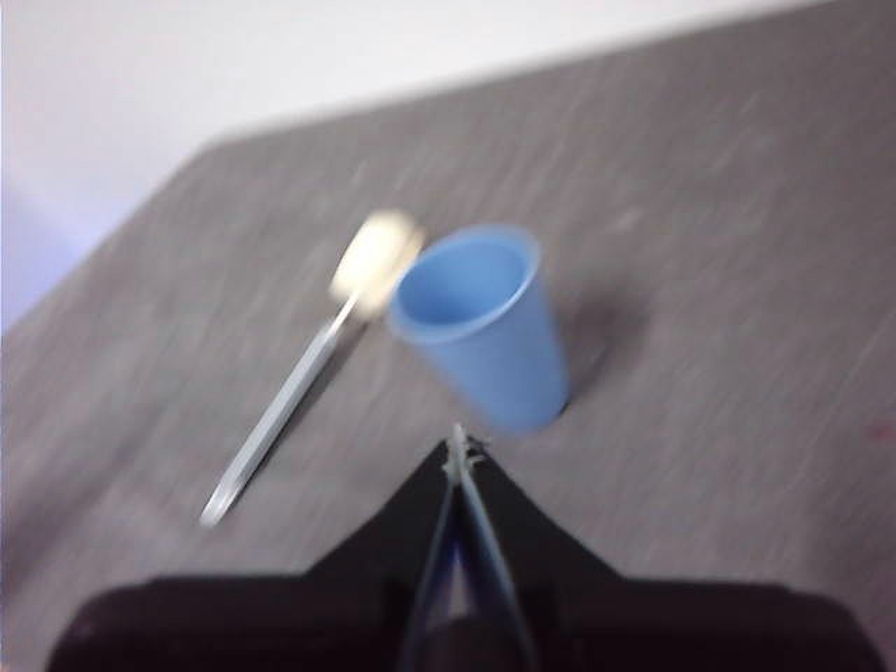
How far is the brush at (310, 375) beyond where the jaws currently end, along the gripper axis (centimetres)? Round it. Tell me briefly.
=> Estimated 33cm.
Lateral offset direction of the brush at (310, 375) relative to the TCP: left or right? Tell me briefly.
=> Left, no doubt.
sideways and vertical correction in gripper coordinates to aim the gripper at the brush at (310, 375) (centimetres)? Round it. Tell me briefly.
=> It's 11cm to the left and 13cm down.
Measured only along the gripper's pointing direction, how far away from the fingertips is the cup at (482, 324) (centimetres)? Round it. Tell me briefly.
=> Looks like 17cm.
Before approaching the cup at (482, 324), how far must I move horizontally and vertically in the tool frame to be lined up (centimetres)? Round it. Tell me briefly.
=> It's 1cm to the right and 3cm down.
